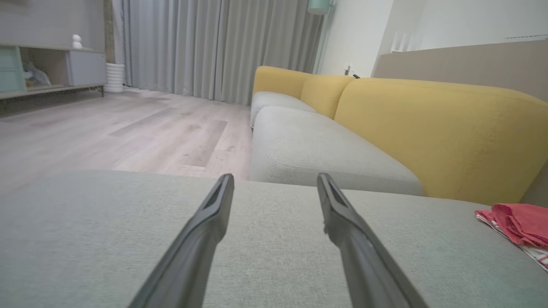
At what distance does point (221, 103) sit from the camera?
10.762 ft

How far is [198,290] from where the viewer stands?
0.06m

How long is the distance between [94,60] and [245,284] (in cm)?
287.2

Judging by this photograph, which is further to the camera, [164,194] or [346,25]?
[346,25]

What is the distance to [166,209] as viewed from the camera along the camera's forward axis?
279 millimetres

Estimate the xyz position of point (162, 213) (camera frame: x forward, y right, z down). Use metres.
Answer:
(0.271, -0.145, 0.066)

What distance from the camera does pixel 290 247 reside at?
24.6 cm

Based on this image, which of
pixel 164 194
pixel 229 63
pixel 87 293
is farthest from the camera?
pixel 229 63

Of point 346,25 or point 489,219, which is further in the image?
point 346,25

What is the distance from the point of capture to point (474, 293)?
0.22 metres

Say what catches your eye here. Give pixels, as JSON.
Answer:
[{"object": "garment", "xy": [520, 225]}]

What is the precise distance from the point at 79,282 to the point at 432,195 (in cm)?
89.0

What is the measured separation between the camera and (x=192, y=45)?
312.7 centimetres

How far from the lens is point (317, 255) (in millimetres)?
240

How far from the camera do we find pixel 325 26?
9.953 feet

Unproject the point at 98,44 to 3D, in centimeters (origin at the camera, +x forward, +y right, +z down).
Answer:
(242.1, -213.2, -144.4)

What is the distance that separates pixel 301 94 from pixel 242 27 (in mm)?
1492

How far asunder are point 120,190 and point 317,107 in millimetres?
1885
